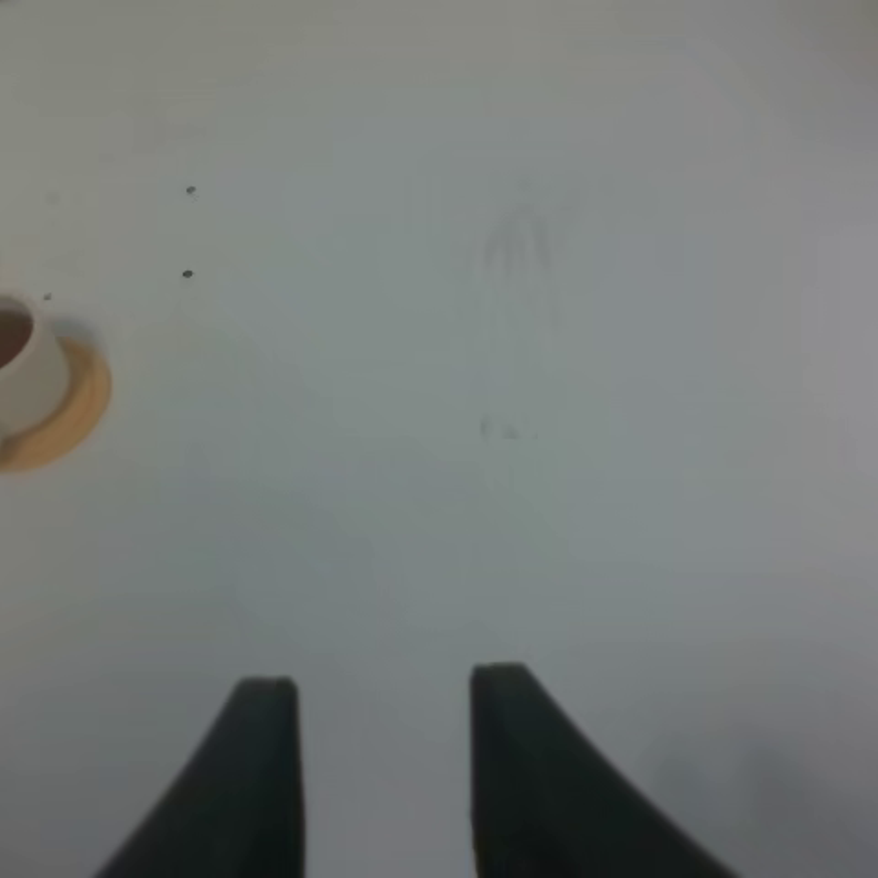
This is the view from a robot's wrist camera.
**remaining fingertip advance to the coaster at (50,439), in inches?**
13.6 inches.

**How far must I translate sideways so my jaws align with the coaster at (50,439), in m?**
Left: 0.124 metres.

